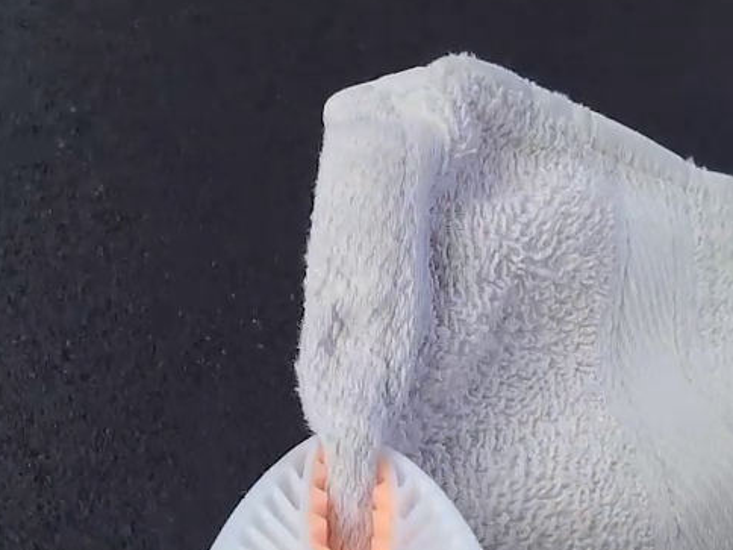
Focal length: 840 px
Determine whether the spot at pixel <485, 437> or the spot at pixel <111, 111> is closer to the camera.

the spot at pixel <485, 437>

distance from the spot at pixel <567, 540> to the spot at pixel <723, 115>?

approx. 6.0 inches

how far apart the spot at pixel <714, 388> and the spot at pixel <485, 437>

approx. 1.9 inches

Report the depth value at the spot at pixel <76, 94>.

approx. 8.2 inches

